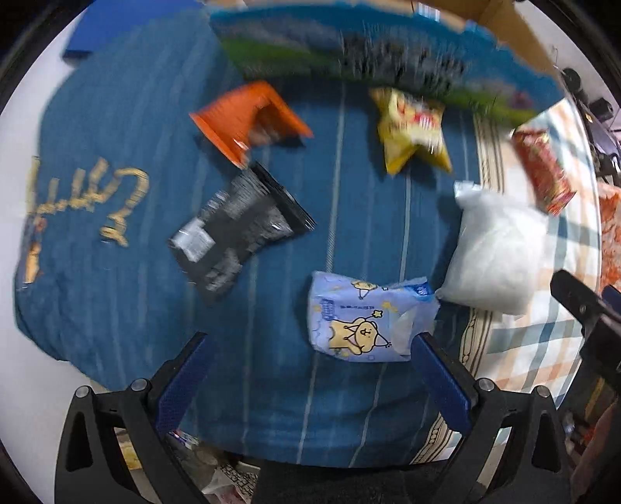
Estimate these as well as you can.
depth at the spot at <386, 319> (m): 0.18
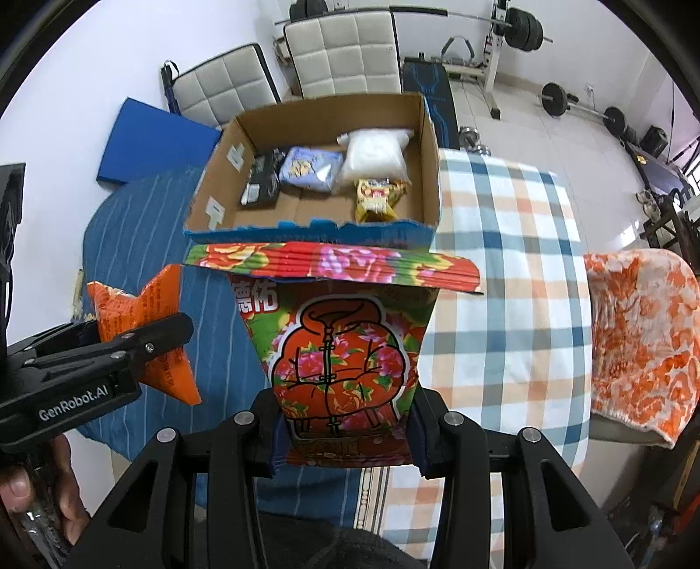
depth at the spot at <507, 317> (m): 0.32
